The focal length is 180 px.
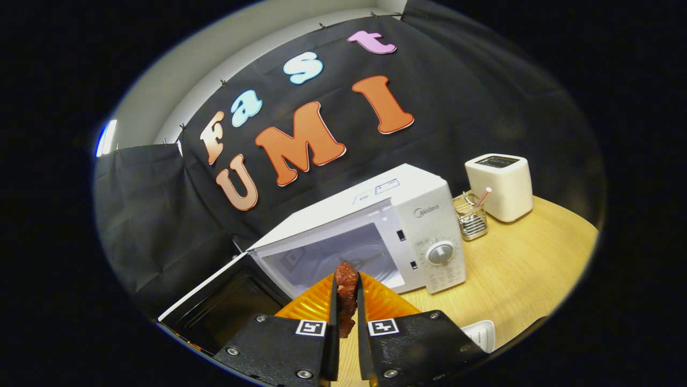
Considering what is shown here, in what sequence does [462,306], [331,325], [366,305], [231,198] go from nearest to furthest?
1. [331,325]
2. [366,305]
3. [462,306]
4. [231,198]

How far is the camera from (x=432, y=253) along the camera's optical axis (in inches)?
8.47

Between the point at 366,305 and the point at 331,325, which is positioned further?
the point at 366,305

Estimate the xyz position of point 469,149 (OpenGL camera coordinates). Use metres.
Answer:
(0.517, 0.228, -0.541)

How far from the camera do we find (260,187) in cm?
74.2

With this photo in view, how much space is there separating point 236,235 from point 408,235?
1.015 meters

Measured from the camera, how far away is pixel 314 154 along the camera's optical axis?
65.6cm

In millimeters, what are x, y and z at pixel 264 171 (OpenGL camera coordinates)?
(-371, 135, -715)

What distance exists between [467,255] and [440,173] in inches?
16.02

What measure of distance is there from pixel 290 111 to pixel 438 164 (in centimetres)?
66.1

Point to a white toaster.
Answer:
(499, 185)

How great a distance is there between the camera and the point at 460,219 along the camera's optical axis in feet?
1.240

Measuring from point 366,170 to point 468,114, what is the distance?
0.543 m

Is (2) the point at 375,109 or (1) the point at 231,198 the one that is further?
(1) the point at 231,198

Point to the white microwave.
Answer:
(375, 231)

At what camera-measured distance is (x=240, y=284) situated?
0.834 feet

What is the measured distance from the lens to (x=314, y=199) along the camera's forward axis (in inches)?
28.20

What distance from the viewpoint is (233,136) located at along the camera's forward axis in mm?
693

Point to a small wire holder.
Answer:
(472, 217)

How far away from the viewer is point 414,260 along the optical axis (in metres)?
0.258
